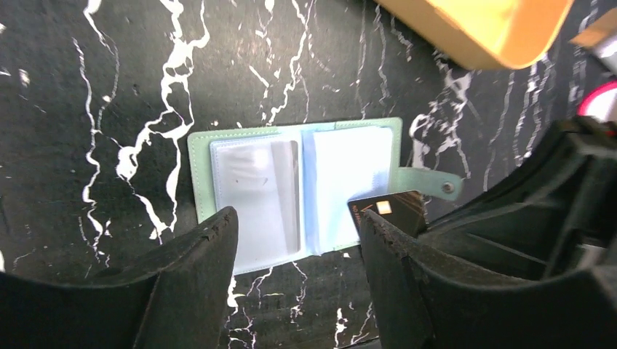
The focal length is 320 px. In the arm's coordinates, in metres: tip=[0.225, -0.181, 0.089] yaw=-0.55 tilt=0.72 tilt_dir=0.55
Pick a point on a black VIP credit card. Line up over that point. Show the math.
Black VIP credit card: at (397, 206)
Going straight down, the gripper lands at: (261, 180)
Error right in the picture ≈ 0.099 m
Error up in the picture ≈ -0.025 m
Picture right, in the arm's axes = (cos(yaw), sin(yaw)) = (cos(-0.55), sin(-0.55)) = (0.853, -0.523)
Picture up, in the arm's axes = (-sin(yaw), cos(yaw)) = (0.523, 0.853)
Move = error right * picture right + error up * picture up = 0.099 * (0.853, -0.523) + (-0.025) * (0.523, 0.853) = (0.071, -0.073) m
Target = tip + move = (0.225, -0.181) + (0.071, -0.073) = (0.296, -0.254) m
Distance to move = sqrt(0.071^2 + (-0.073)^2) = 0.102 m
Already lined up (within 0.02 m)? 0.102 >= 0.02, so no
